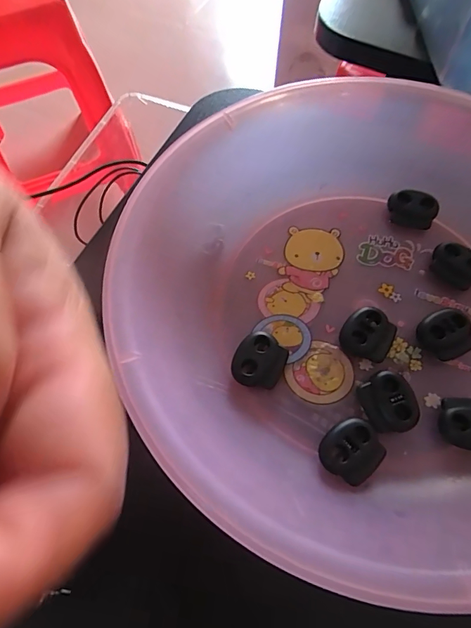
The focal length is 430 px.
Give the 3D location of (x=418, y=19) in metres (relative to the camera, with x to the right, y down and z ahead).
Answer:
(0.113, -0.181, 0.261)

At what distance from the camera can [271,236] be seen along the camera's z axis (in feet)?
0.634

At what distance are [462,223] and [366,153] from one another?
0.054 m

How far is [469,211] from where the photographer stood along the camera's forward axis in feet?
0.624

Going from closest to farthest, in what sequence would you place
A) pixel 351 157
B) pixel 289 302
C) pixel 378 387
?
pixel 378 387 < pixel 289 302 < pixel 351 157

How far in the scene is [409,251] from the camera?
189 millimetres

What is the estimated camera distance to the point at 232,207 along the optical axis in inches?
7.57

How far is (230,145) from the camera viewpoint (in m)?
0.179

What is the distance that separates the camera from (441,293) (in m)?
0.179

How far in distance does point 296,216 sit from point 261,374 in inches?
3.18

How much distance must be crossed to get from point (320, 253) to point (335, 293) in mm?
21

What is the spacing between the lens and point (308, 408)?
6.24 inches

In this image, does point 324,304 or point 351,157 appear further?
point 351,157

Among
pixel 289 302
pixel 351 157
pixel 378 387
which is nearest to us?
pixel 378 387

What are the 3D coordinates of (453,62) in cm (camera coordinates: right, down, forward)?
(11.5, -13.2, 22.3)

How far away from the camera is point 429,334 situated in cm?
16.4

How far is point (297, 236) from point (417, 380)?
0.079 metres

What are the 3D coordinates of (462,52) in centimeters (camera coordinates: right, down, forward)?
(11.5, -13.3, 21.6)

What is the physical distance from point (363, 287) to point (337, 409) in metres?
0.053

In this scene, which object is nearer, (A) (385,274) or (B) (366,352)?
(B) (366,352)

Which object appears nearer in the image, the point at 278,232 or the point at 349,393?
the point at 349,393

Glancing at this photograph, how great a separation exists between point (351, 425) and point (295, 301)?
54 mm

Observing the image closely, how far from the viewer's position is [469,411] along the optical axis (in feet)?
0.495
